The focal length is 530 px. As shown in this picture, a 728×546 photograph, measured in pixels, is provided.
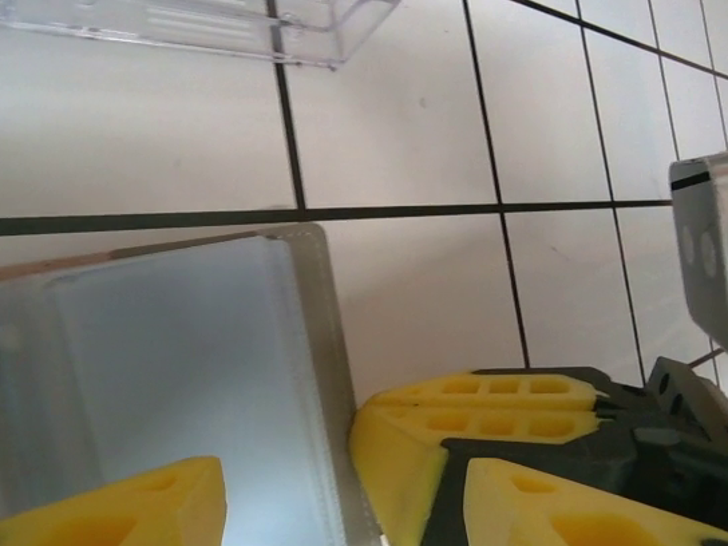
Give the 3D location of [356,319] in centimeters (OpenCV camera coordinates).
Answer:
(-0.2, 1.5, 16.8)

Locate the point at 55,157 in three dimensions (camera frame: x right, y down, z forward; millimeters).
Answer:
(-71, -27, 119)

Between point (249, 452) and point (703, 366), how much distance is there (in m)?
0.32

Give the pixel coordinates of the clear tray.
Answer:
(179, 6)

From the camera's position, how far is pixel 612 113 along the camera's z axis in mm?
302

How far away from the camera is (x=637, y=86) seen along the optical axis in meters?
0.33

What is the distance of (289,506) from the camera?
0.13 metres

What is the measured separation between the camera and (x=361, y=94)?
183 mm

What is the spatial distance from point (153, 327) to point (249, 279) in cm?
2.8

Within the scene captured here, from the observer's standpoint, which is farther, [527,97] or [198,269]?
[527,97]

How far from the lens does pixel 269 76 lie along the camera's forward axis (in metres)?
0.16

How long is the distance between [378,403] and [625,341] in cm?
18.4

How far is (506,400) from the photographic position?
0.14m

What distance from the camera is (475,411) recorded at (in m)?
0.14

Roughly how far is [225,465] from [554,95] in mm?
230

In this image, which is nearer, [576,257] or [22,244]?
[22,244]

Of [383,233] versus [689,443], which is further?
[383,233]

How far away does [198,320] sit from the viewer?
0.412 ft
